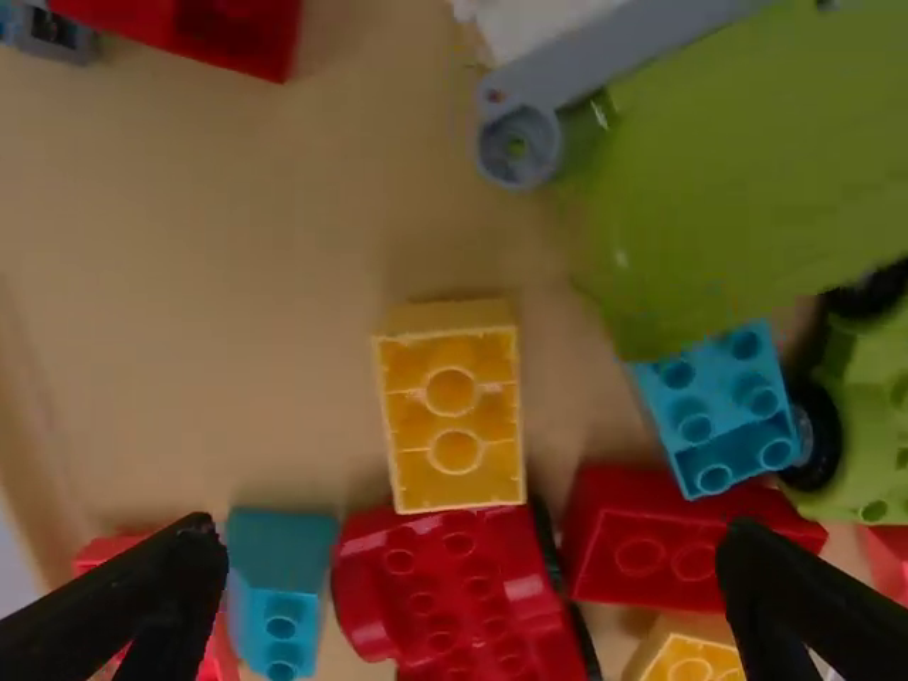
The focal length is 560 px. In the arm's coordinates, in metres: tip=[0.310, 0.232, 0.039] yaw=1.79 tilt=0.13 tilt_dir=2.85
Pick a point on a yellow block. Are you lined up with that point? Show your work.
Yellow block: pixel (451, 406)
Spot straight below the gripper: (457, 431)
Gap right in the picture ≈ -0.001 m
Gap up in the picture ≈ 0.006 m
Picture right, in the arm's axes = (cos(yaw), sin(yaw)) = (cos(1.79), sin(1.79)) = (-0.217, 0.976)
Picture up, in the arm's axes = (-sin(yaw), cos(yaw)) = (-0.976, -0.217)
Move = gap right * picture right + gap up * picture up = -0.001 * (-0.217, 0.976) + 0.006 * (-0.976, -0.217) = (-0.006, -0.002) m
Goal = tip + move = (0.310, 0.232) + (-0.006, -0.002) = (0.304, 0.230) m
Length of the move = sqrt((-0.006)^2 + (-0.002)^2) = 0.006 m
Lined up (within 0.02 m)? 0.006 < 0.02, so yes
